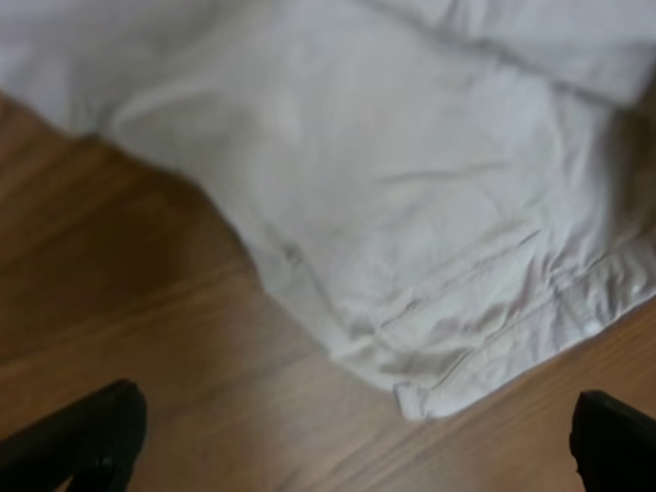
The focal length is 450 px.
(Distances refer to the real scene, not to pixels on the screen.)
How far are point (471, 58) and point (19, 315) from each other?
1.000ft

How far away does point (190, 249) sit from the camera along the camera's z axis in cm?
27.1

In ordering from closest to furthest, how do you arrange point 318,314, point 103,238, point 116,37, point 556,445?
point 116,37, point 103,238, point 318,314, point 556,445

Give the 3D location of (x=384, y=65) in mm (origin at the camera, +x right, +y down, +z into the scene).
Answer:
(34, -108, 264)

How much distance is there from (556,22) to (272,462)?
35.5cm

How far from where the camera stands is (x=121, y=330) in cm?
27.5

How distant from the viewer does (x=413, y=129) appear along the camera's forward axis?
277mm

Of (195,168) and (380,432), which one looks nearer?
(195,168)

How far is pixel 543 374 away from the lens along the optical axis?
1.149ft

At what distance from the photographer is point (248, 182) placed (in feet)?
0.876

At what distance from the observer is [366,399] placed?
1.058 ft

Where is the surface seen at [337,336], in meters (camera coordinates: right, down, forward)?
(0.007, 0.061, 0.305)

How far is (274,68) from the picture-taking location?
0.253 m

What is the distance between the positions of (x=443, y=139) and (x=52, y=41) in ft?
0.719

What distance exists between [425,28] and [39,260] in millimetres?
257

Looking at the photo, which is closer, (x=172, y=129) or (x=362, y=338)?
(x=172, y=129)

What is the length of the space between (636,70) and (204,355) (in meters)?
0.351

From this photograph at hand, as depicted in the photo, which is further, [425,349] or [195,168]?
[425,349]

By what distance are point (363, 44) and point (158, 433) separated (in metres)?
0.275

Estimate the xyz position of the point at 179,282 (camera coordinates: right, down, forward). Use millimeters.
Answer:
(-88, 22, 274)

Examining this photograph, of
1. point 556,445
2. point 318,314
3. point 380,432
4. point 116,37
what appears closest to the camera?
point 116,37

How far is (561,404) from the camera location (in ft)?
1.189

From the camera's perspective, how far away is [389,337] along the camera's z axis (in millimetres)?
313
